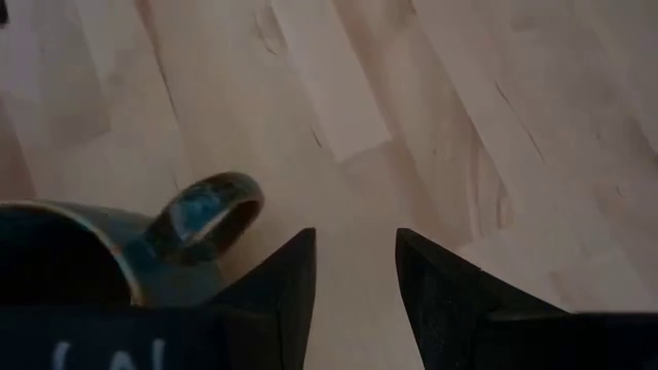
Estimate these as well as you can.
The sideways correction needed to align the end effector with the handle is 5 cm left.
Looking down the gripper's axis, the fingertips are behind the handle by 1 cm.
